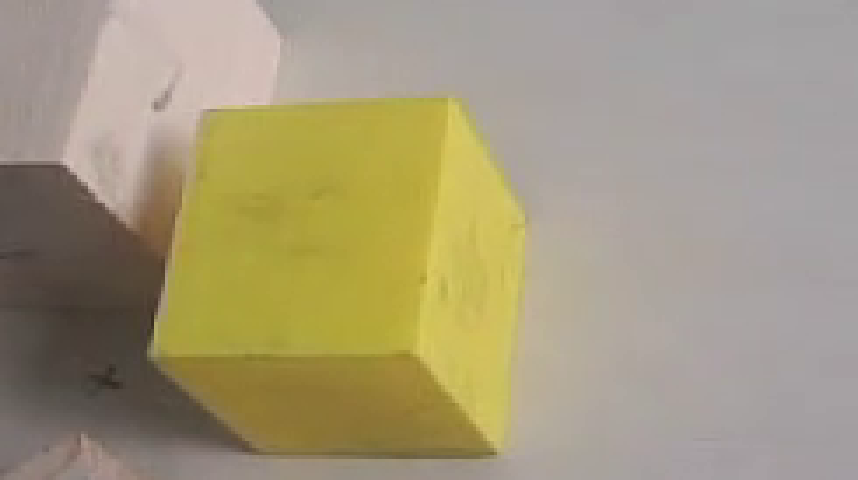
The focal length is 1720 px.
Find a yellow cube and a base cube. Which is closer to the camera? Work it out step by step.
Yellow cube: at (337, 317), depth ≈ 34.4 cm
Base cube: at (26, 36), depth ≈ 37.9 cm
Comparison: 34.4 < 37.9
Closer: yellow cube
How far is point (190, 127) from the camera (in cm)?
40.9
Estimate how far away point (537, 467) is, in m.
0.380
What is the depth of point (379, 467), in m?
0.392
